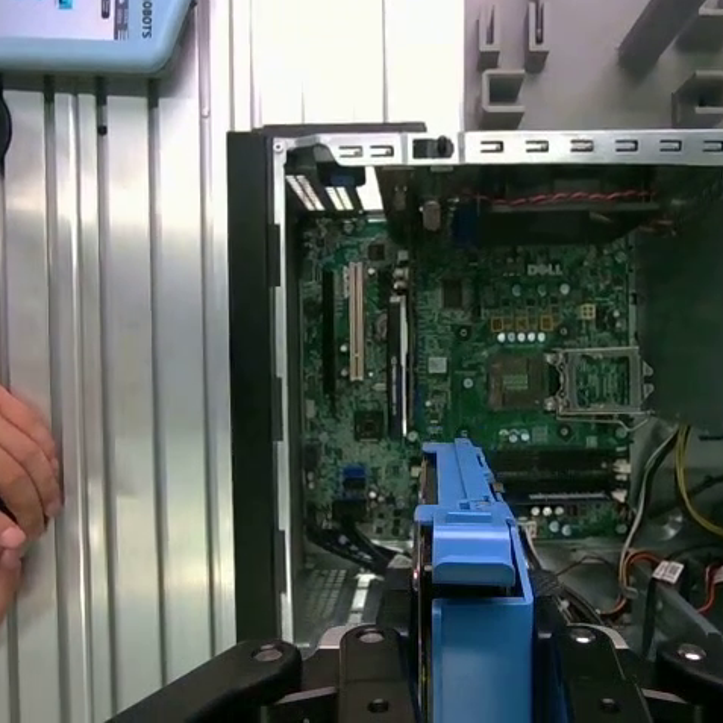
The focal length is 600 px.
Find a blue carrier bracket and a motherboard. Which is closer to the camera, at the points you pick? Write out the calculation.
Blue carrier bracket: at (482, 608), depth ≈ 12.7 cm
Motherboard: at (438, 337), depth ≈ 44.9 cm
Compare the depths: 12.7 < 44.9
Closer: blue carrier bracket
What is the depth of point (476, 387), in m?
0.450
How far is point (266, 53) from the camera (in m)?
0.463
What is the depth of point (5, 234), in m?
0.463
